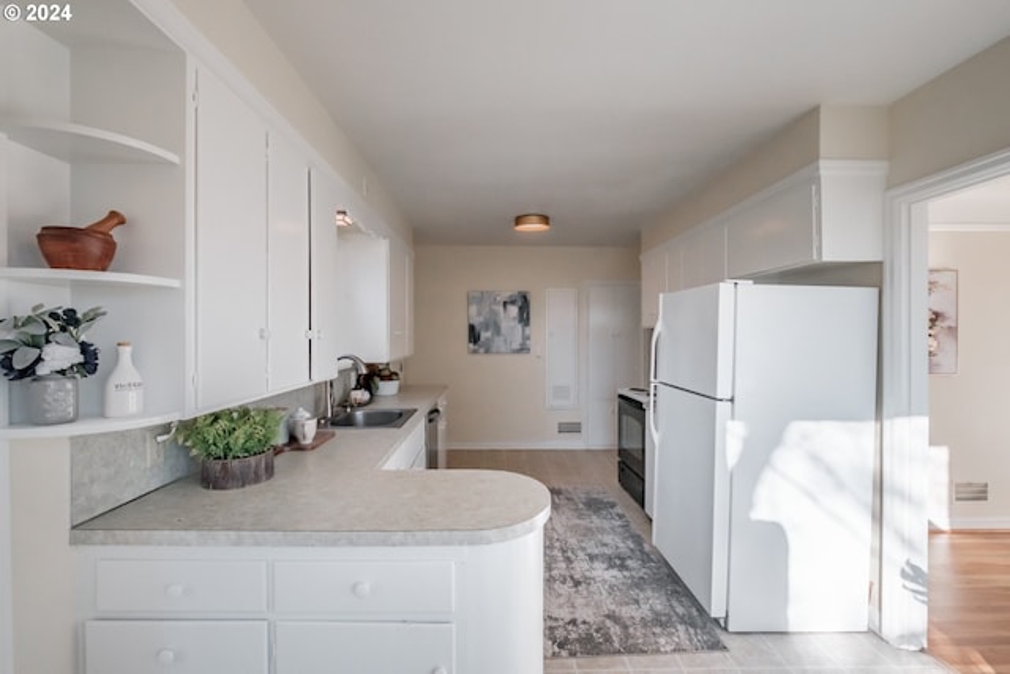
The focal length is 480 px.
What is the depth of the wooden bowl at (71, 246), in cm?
105.7
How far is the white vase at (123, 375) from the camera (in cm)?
116.1
